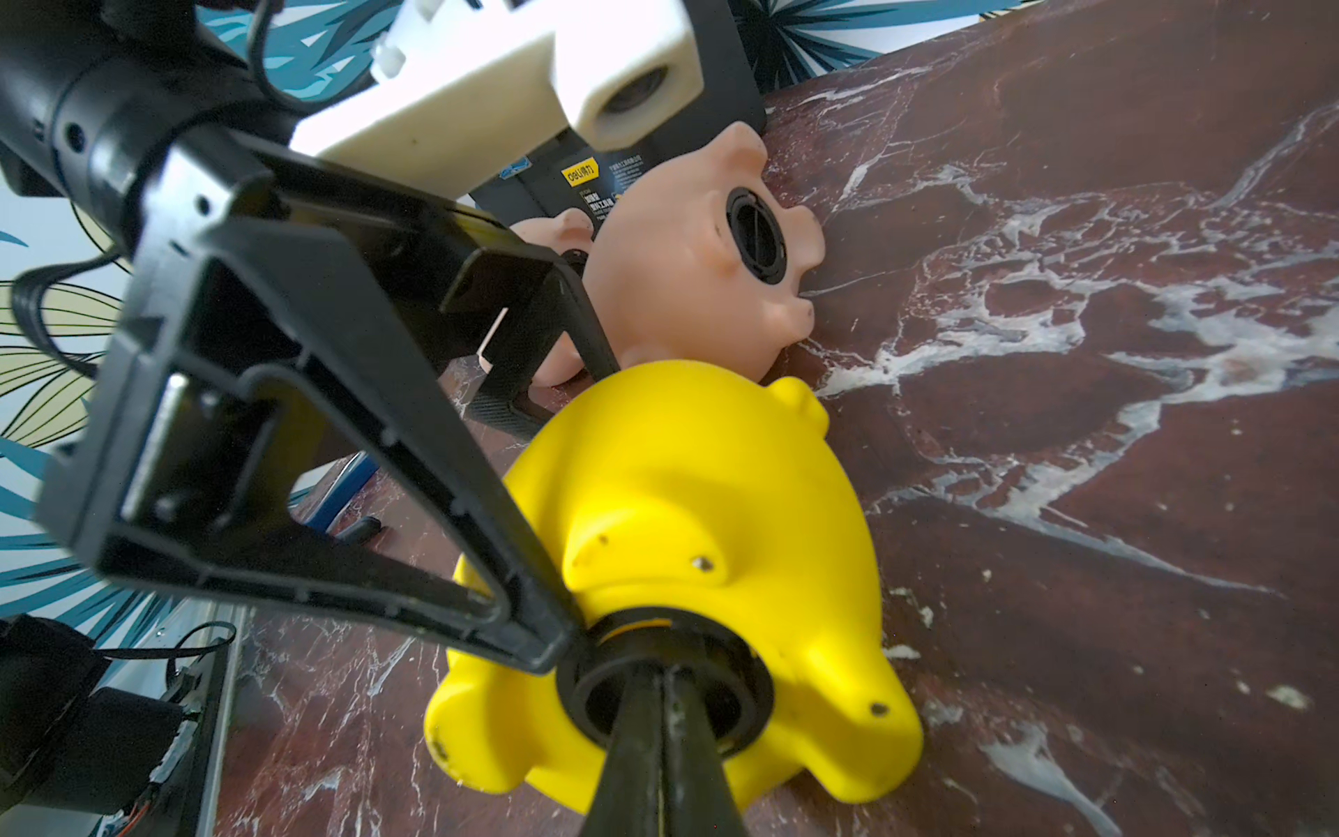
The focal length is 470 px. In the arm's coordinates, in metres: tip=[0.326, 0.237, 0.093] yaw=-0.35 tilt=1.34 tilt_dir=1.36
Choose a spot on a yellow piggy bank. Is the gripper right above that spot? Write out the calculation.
Yellow piggy bank: pixel (689, 492)
Spot straight below the gripper: (660, 680)
Error right in the picture: about 0.020 m
Error up in the picture: about 0.021 m
Picture right, in the arm's axes = (cos(yaw), sin(yaw)) = (cos(-0.35), sin(-0.35)) = (0.939, -0.343)
Picture up, in the arm's axes = (-sin(yaw), cos(yaw)) = (0.343, 0.939)
Move = error right * picture right + error up * picture up = 0.020 * (0.939, -0.343) + 0.021 * (0.343, 0.939) = (0.026, 0.013) m
Target = tip + move = (0.326, 0.237) + (0.026, 0.013) = (0.352, 0.250) m
Distance to move = sqrt(0.026^2 + 0.013^2) = 0.029 m
Lined up (within 0.02 m)? 0.029 >= 0.02, so no
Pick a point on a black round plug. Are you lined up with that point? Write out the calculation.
Black round plug: pixel (598, 699)
Spot straight below the gripper: (660, 680)
Error right in the picture: about -0.012 m
Error up in the picture: about -0.003 m
Picture right, in the arm's axes = (cos(yaw), sin(yaw)) = (cos(-0.35), sin(-0.35)) = (0.939, -0.343)
Picture up, in the arm's axes = (-sin(yaw), cos(yaw)) = (0.343, 0.939)
Move = error right * picture right + error up * picture up = -0.012 * (0.939, -0.343) + (-0.003) * (0.343, 0.939) = (-0.012, 0.001) m
Target = tip + move = (0.326, 0.237) + (-0.012, 0.001) = (0.314, 0.238) m
Distance to move = sqrt((-0.012)^2 + 0.001^2) = 0.012 m
Lined up (within 0.02 m)? 0.012 < 0.02, so yes
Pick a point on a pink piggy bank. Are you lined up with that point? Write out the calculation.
Pink piggy bank: pixel (689, 290)
Spot straight below the gripper: (660, 680)
Error right in the picture: about 0.014 m
Error up in the picture: about 0.134 m
Picture right, in the arm's axes = (cos(yaw), sin(yaw)) = (cos(-0.35), sin(-0.35)) = (0.939, -0.343)
Picture up, in the arm's axes = (-sin(yaw), cos(yaw)) = (0.343, 0.939)
Move = error right * picture right + error up * picture up = 0.014 * (0.939, -0.343) + 0.134 * (0.343, 0.939) = (0.059, 0.121) m
Target = tip + move = (0.326, 0.237) + (0.059, 0.121) = (0.385, 0.358) m
Distance to move = sqrt(0.059^2 + 0.121^2) = 0.135 m
Lined up (within 0.02 m)? 0.135 >= 0.02, so no
